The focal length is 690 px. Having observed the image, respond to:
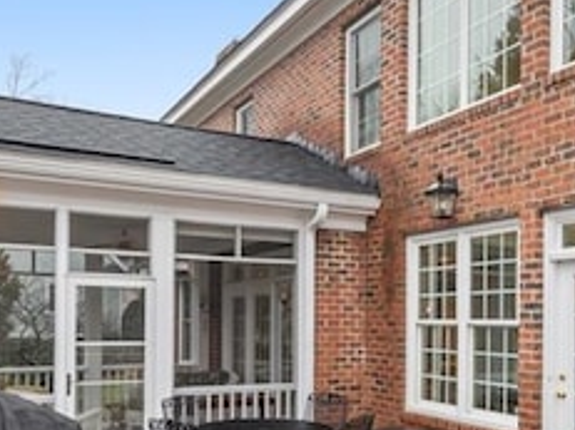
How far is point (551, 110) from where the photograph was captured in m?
5.53

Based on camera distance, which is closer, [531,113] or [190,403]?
[531,113]

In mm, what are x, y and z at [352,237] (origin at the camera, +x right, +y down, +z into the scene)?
(756, 282, 7858)

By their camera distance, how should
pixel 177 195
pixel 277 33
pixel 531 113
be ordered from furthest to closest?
pixel 277 33, pixel 177 195, pixel 531 113

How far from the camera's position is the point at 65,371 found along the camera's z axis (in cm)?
636

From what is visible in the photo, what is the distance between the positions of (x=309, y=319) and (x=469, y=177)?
2383mm

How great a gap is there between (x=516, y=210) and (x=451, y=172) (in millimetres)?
994

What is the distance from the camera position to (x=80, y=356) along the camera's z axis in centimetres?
650

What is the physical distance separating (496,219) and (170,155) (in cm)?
343

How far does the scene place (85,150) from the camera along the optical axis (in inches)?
266

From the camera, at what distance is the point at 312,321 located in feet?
24.8

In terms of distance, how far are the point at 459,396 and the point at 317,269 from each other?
214cm

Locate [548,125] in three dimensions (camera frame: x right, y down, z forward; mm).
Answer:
(2118, -703, 5540)

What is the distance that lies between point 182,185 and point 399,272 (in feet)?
7.93

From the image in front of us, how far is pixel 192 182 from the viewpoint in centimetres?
678

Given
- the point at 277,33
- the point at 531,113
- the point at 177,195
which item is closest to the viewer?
the point at 531,113

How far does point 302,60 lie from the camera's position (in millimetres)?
9800

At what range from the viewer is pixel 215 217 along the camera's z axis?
7162 millimetres

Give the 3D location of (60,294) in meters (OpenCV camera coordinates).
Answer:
(-2.06, 0.76, 6.46)

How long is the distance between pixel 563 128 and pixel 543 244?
36.6 inches

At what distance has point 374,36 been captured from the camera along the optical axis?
328 inches
